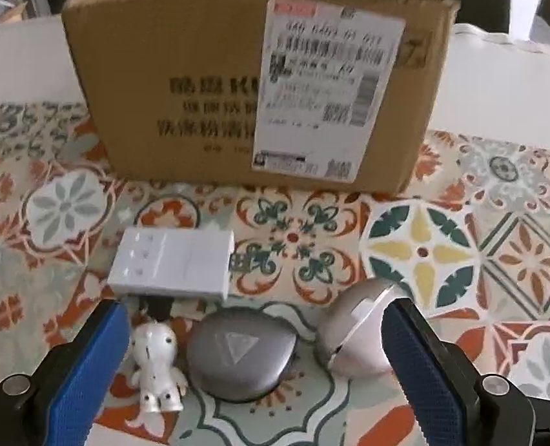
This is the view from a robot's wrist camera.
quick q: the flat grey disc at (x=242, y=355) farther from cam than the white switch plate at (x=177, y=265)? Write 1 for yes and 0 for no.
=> 0
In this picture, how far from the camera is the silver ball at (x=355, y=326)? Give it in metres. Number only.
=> 0.201
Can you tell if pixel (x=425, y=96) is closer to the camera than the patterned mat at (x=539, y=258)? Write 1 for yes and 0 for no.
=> 1
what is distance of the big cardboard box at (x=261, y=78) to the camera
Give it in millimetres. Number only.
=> 221
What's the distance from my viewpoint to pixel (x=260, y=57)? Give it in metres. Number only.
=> 0.210
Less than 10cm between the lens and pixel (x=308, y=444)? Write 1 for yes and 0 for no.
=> 0
